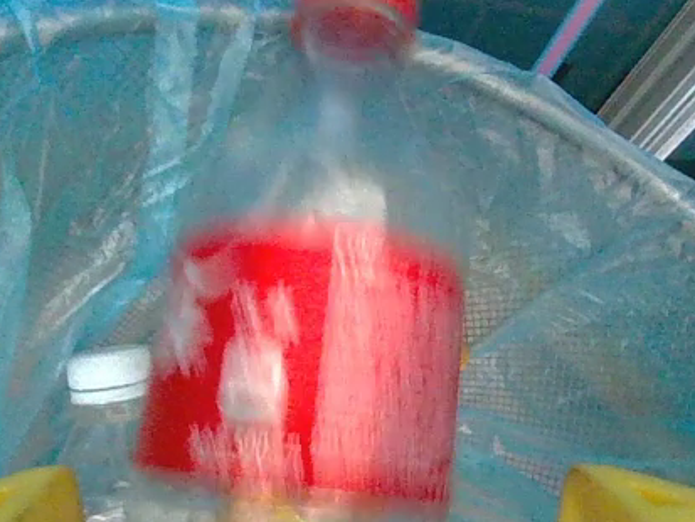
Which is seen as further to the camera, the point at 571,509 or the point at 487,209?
the point at 487,209

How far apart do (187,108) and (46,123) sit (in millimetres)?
39

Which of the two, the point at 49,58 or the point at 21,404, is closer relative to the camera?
the point at 49,58

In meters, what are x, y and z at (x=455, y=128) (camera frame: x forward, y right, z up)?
(0.203, 0.033, 0.040)

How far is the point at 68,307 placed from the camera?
0.684ft

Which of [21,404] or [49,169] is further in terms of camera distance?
[21,404]

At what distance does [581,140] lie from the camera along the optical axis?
19.3 cm

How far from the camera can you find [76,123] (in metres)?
0.164

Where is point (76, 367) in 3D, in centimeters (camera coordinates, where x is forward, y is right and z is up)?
(23.8, -10.0, -4.0)

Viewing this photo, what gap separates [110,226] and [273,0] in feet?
0.267

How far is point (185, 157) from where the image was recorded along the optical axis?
0.192 metres

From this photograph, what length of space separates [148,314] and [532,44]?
26.0 centimetres

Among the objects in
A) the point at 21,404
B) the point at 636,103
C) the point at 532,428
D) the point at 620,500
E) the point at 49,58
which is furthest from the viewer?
the point at 636,103

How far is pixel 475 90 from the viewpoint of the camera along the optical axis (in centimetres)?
19.5

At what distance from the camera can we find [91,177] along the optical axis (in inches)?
7.01

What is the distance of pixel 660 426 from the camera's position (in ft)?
0.655

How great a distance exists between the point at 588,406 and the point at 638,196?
2.86 inches

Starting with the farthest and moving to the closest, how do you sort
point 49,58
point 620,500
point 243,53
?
point 243,53 > point 49,58 > point 620,500

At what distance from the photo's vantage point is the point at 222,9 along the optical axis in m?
0.172

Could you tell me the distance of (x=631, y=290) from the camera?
7.87 inches

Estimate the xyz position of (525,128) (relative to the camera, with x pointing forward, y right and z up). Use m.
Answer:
(0.197, 0.052, 0.039)

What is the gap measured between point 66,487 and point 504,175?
0.158m
